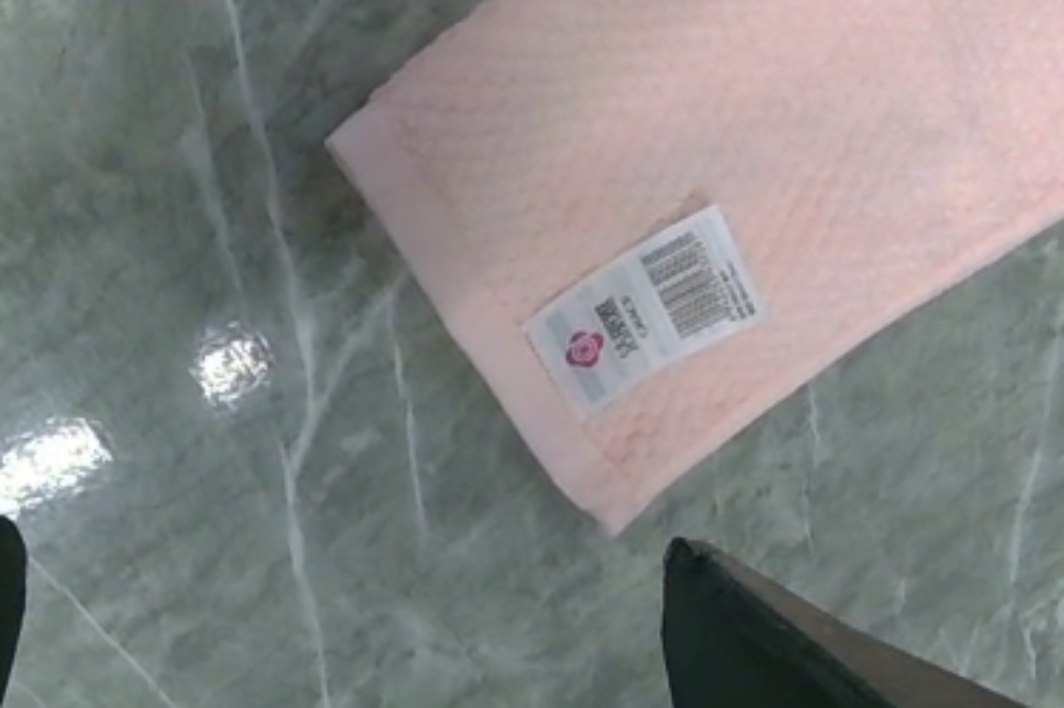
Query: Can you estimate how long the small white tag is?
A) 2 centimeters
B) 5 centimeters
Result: B
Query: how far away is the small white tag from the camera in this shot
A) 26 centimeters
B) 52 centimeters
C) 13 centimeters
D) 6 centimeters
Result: A
